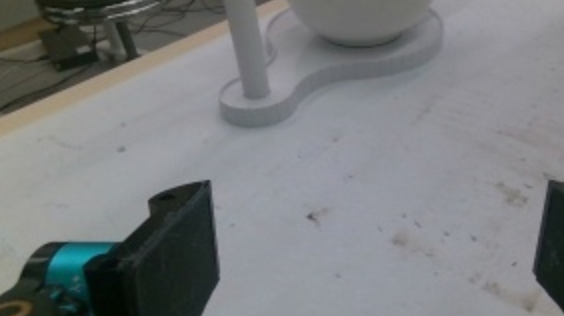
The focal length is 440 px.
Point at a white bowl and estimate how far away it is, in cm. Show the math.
Pixel: (357, 7)
Edge pixels: (289, 4), (429, 4)
Apparent size = 429 - 289 = 140 px
Real size ≈ 11.6 cm
Depth = focal length · real size / apparent size = 440 · 11.6 / 140 = 36.5 cm
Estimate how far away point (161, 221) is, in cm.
8.4
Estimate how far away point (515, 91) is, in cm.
34.0
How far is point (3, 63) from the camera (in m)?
1.884
